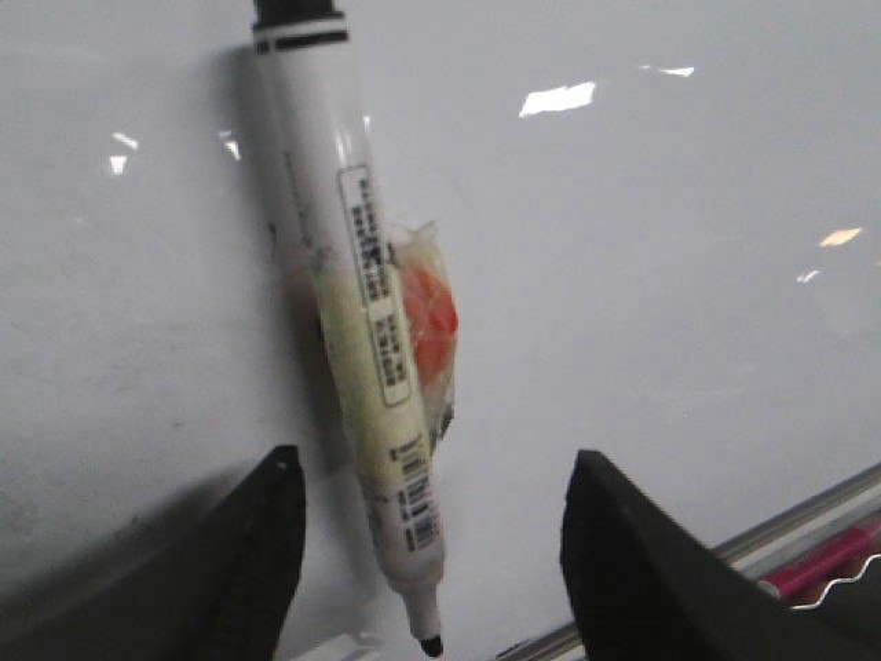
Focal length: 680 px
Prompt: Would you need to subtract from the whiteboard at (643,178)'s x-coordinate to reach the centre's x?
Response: yes

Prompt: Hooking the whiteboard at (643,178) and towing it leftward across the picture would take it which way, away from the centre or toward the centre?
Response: toward the centre

